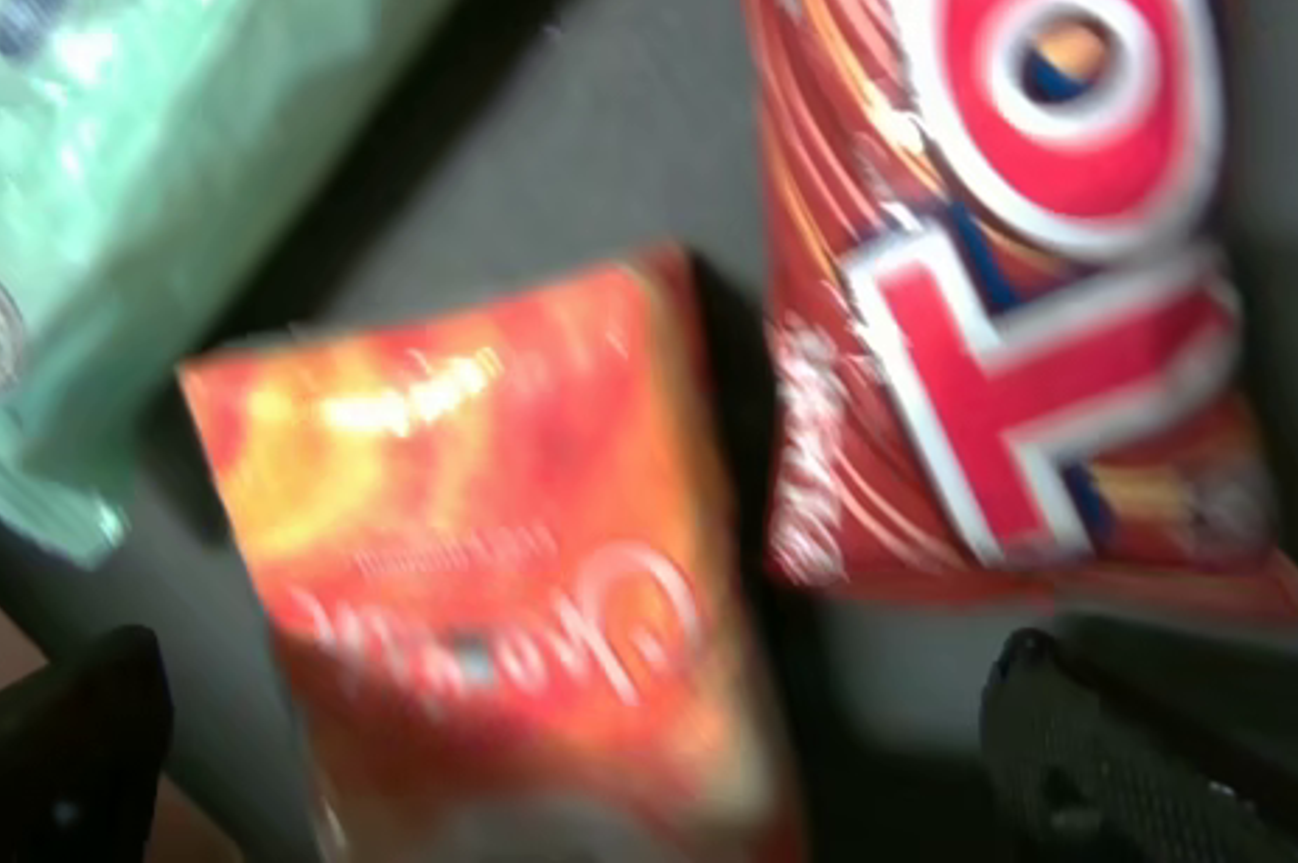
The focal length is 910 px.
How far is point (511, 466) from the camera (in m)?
0.09
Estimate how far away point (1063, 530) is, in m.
0.08
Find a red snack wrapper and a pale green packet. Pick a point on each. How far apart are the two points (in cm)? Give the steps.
Red snack wrapper: pixel (469, 472), depth ≈ 8.8 cm
Pale green packet: pixel (35, 63), depth ≈ 10.0 cm
Gap in the image plane ≈ 6.6 cm
Depth gap = 10.0 − 8.8 = 1.2 cm
Straight-line distance = √(gap in the image plane² + depth gap²) = √(6.6² + 1.2²) = 6.7 cm
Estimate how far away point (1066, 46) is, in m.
0.08
